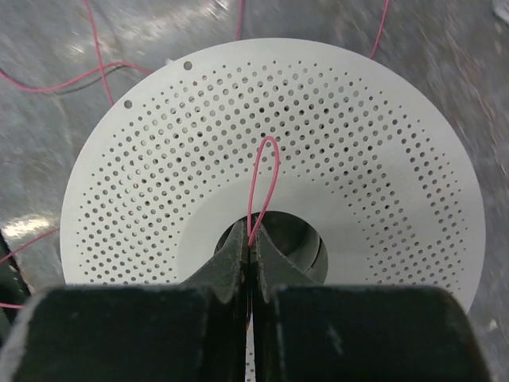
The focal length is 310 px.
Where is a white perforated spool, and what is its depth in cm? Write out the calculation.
Position in the image: (377, 171)
Edge pixels: (81, 154), (477, 180)
Size in the image = √((477 - 81)² + (180 - 154)²) = 397 px
Physical size ≈ 16.9 cm
Distance from the camera = focal length · physical size / size in the image = 310 · 16.9 / 397 = 13.2 cm
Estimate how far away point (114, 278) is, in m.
0.143
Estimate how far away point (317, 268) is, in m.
0.149
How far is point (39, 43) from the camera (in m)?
0.185
